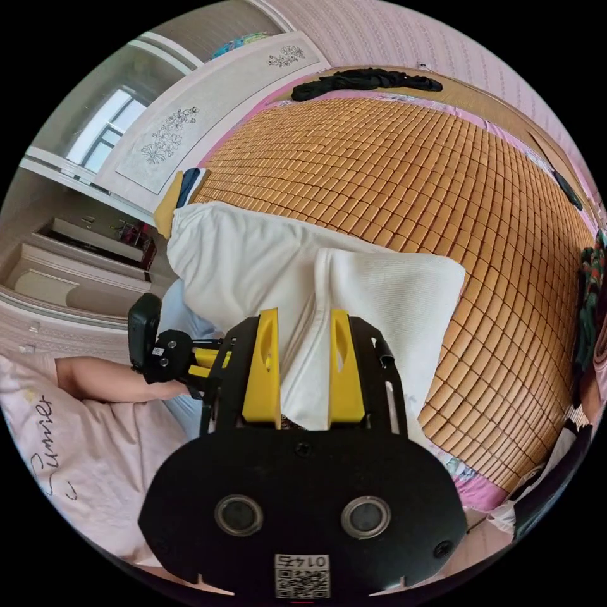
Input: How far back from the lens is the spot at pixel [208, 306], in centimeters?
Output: 37.6 centimeters
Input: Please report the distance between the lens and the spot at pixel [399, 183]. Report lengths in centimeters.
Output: 28.4 centimeters
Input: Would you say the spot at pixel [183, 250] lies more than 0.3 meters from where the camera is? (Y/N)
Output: Y
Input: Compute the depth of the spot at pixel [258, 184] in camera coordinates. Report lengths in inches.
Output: 17.2 inches
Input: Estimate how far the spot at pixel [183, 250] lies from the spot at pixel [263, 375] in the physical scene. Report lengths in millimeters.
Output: 589 millimeters
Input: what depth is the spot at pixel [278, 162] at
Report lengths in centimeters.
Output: 42.7 centimeters
